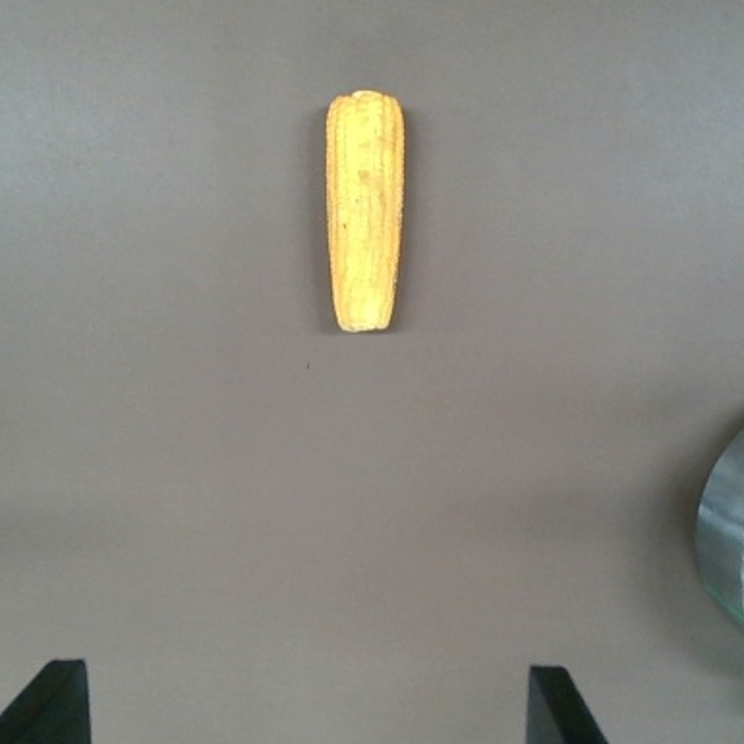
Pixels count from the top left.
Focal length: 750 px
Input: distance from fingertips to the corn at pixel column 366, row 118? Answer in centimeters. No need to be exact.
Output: 39
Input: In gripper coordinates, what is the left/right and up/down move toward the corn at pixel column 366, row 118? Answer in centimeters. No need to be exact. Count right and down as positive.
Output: [2, -21]
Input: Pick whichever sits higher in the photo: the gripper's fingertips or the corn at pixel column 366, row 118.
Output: the corn at pixel column 366, row 118
